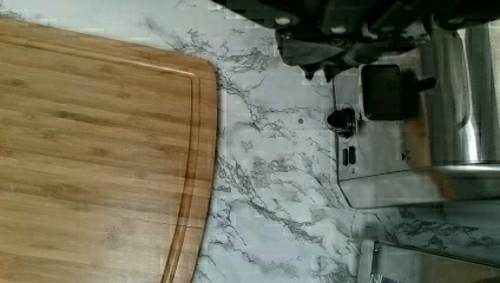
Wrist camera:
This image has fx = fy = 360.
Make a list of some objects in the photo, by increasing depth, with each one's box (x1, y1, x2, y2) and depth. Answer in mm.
1. silver metal appliance: [334, 21, 500, 208]; 230 mm
2. silver metal appliance: [357, 241, 500, 283]; 312 mm
3. wooden cutting board: [0, 19, 217, 283]; 344 mm

